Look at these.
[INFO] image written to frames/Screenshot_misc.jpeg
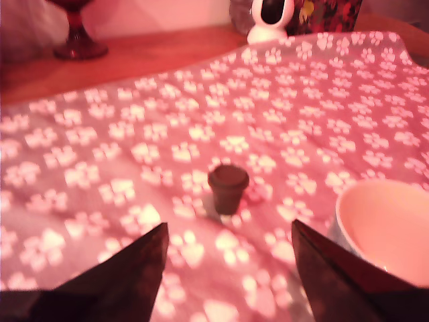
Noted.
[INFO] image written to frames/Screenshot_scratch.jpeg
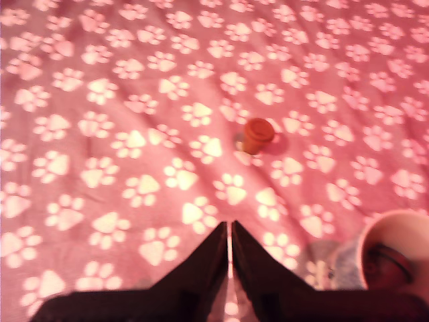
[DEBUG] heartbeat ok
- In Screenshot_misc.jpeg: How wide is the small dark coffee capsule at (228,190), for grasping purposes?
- 2.8 cm
